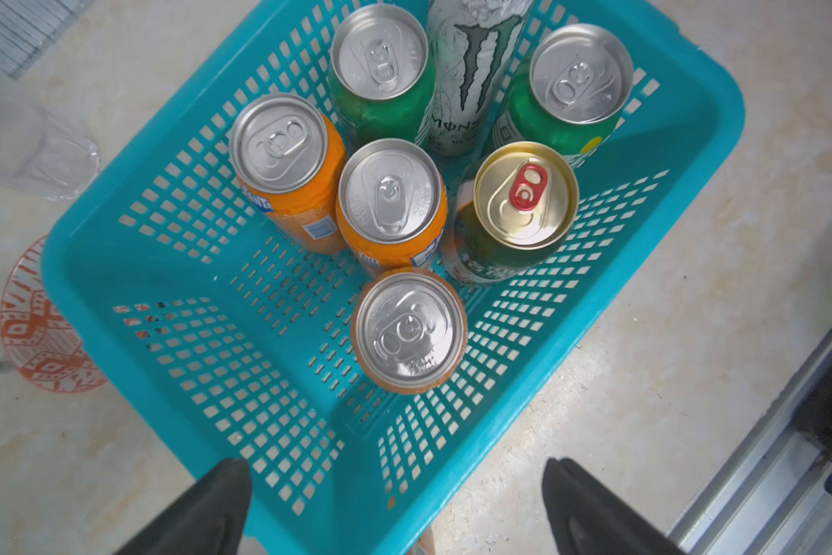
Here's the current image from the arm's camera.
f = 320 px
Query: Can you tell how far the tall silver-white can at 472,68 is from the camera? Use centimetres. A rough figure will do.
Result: 19 centimeters
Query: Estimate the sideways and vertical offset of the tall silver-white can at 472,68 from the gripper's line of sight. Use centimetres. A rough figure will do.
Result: 5 centimeters to the right and 11 centimeters up
